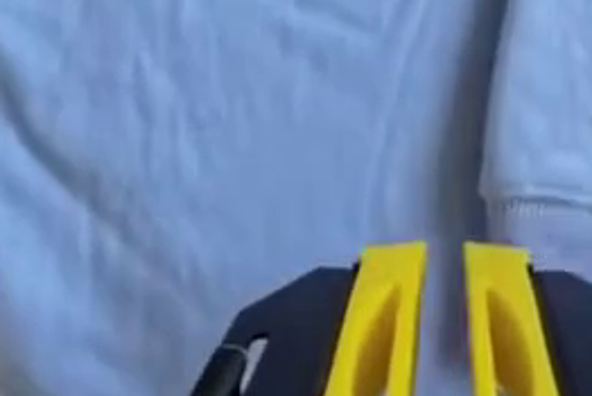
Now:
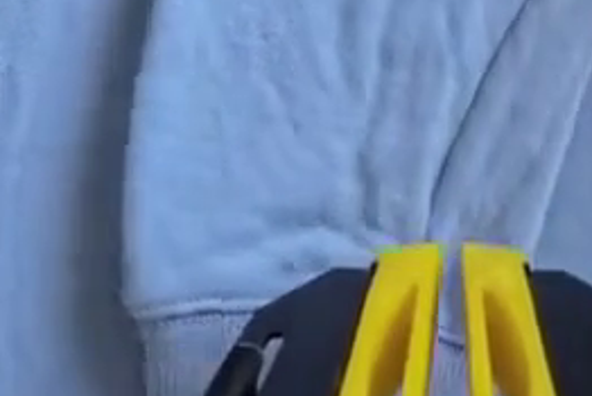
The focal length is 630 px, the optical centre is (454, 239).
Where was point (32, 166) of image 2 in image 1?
[412, 53]
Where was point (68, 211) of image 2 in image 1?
[438, 96]
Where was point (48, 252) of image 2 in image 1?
[414, 128]
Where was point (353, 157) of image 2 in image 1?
out of view
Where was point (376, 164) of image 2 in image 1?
out of view
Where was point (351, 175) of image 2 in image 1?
out of view
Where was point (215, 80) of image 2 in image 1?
[574, 8]
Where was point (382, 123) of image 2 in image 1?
out of view
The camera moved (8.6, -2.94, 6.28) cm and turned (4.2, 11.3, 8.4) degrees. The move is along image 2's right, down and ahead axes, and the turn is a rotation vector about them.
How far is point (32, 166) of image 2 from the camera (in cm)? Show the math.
Same point in image 1: (412, 53)
Lens distortion: too large to triangulate
Depth by eye ≈ 22.8 cm
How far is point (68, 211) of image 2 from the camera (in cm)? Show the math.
Same point in image 1: (438, 96)
Lens distortion: too large to triangulate
Depth by eye ≈ 23.7 cm
